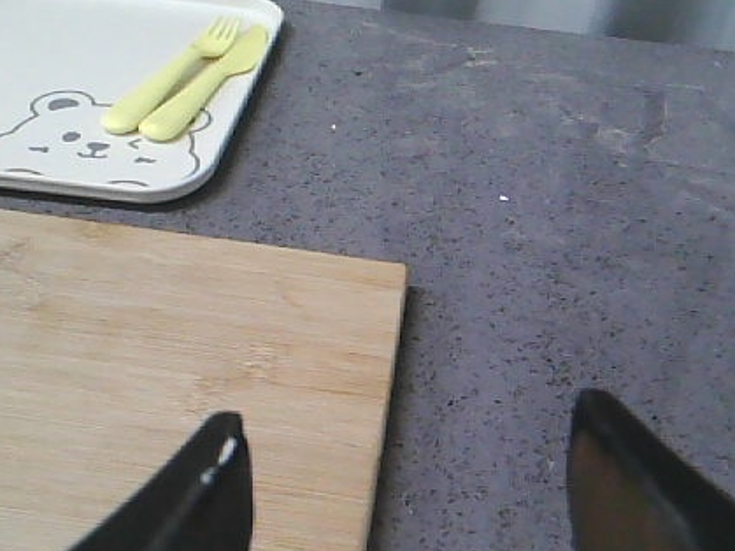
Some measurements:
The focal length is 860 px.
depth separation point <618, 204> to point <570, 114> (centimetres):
8
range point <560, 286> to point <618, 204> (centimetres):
9
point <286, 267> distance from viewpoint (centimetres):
39
